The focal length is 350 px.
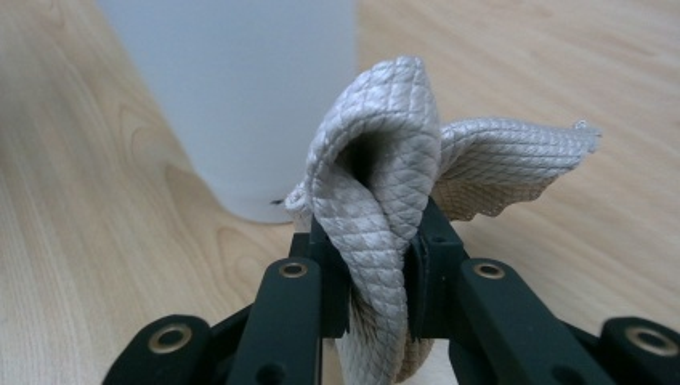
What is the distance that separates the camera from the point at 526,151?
9.2cm

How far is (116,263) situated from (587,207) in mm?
226

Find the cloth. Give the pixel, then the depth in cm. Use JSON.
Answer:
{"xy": [377, 161], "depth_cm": 7.9}

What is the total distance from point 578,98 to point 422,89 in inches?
7.41

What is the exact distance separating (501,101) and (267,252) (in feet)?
0.533

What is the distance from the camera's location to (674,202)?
0.536ft

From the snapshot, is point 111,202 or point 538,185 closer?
point 538,185

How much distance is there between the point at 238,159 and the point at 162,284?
71 mm

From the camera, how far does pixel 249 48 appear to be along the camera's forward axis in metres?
0.099

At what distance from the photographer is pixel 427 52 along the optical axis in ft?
0.797

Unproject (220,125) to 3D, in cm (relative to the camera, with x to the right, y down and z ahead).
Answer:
(-4.2, -2.3, 12.2)

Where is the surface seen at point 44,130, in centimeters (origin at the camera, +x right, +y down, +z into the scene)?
(-18.9, -3.9, 22.2)

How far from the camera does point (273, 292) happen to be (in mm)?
64

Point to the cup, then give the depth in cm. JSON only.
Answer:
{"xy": [233, 97], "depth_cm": 11.1}

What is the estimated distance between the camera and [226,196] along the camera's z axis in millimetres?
162

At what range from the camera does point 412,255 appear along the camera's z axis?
0.259 ft

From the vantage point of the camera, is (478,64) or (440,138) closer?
(440,138)

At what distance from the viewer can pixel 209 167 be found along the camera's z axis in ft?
0.481

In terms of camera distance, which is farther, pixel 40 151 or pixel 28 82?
pixel 28 82
